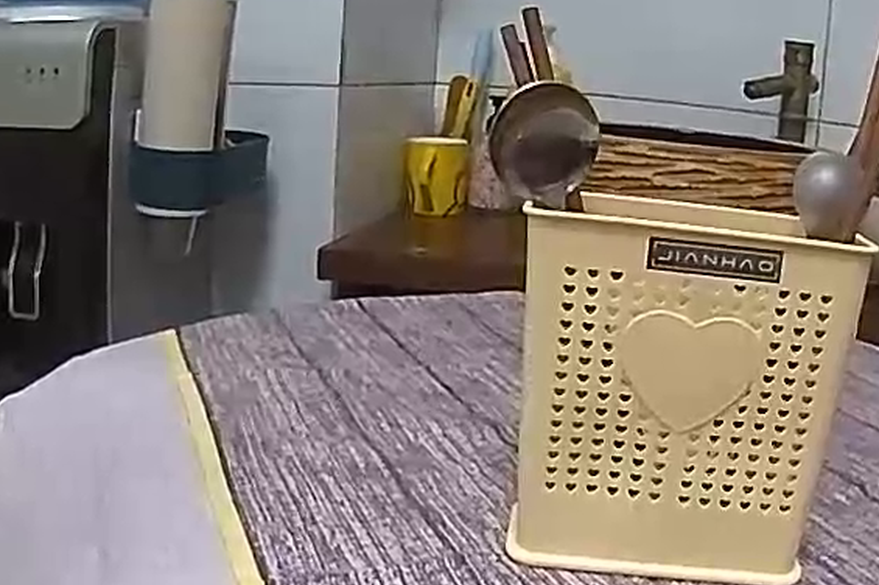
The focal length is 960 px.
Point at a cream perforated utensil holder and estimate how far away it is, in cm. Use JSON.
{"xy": [683, 335], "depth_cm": 37.1}
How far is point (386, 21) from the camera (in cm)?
116.8
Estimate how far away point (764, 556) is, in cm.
40.5
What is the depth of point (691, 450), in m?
0.390
